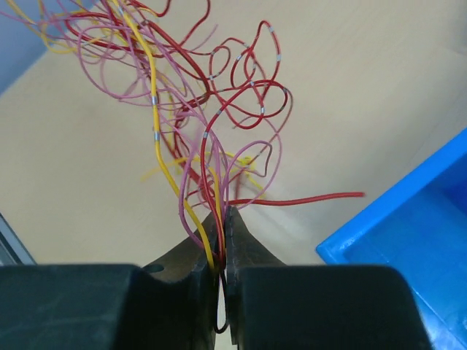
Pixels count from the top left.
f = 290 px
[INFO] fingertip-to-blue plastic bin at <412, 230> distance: 210 millimetres
